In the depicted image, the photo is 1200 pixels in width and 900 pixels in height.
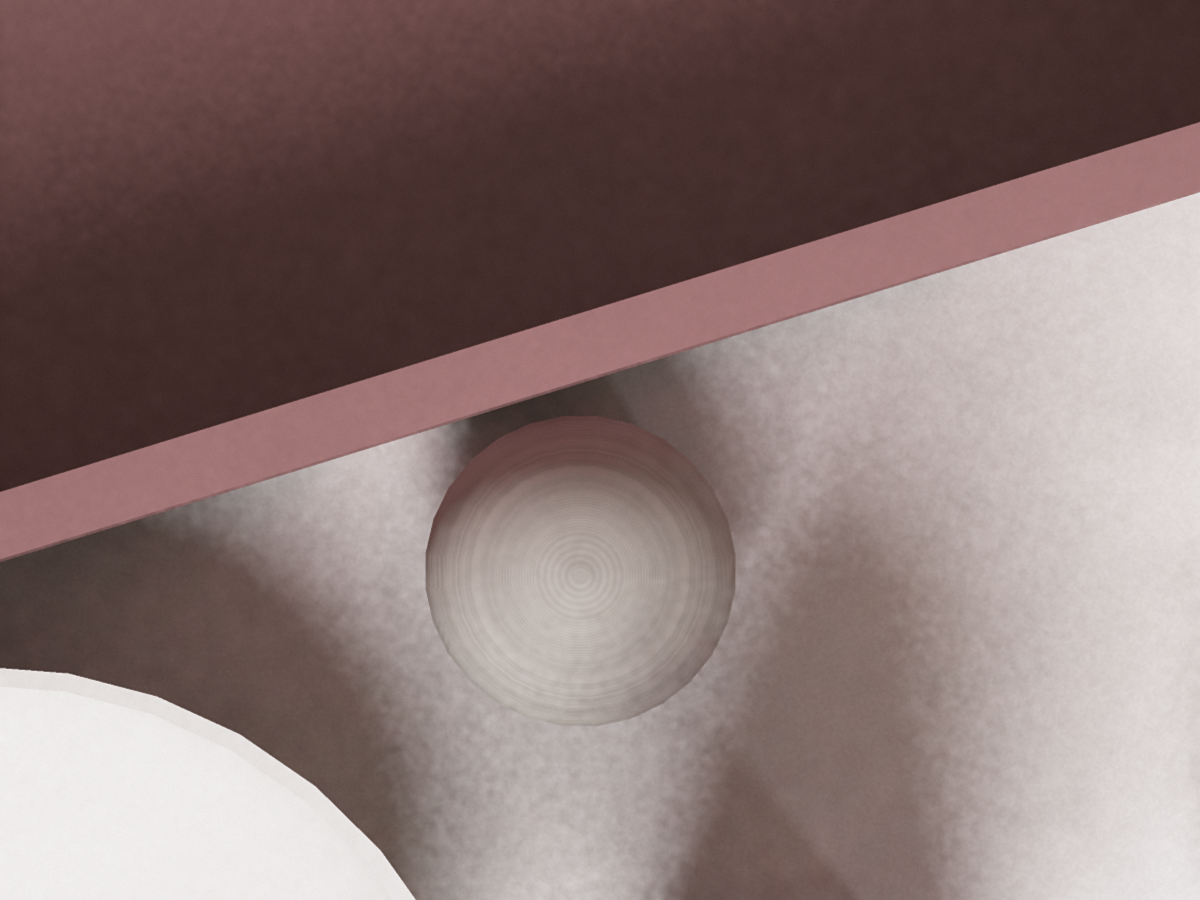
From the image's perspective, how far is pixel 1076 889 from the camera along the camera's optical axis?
80.0 centimetres

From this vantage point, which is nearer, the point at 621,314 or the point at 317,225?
the point at 621,314

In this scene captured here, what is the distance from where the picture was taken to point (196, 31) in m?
0.795

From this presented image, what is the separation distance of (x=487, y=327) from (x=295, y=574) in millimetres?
55

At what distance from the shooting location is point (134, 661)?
79.9cm

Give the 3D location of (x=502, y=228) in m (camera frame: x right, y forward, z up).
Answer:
(-0.017, 0.795, 0.039)

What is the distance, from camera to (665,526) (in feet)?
2.465

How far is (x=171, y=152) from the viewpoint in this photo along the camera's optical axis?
0.795 meters

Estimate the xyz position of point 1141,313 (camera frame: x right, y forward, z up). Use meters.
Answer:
(0.096, 0.799, 0.024)

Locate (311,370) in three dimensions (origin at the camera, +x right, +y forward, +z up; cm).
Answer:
(-5.1, 79.6, 1.4)

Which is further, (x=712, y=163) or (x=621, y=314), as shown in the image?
(x=712, y=163)

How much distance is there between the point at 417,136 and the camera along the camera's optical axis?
795 mm

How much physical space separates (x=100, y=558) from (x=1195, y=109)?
20.8cm

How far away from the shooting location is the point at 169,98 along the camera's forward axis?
795 millimetres

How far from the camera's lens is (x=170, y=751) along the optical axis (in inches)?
30.04

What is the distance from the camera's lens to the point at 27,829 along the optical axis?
78.8 cm

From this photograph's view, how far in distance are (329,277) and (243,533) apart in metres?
0.048

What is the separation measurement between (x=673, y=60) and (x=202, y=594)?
0.125m

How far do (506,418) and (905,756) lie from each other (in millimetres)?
92

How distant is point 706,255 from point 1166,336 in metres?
0.083
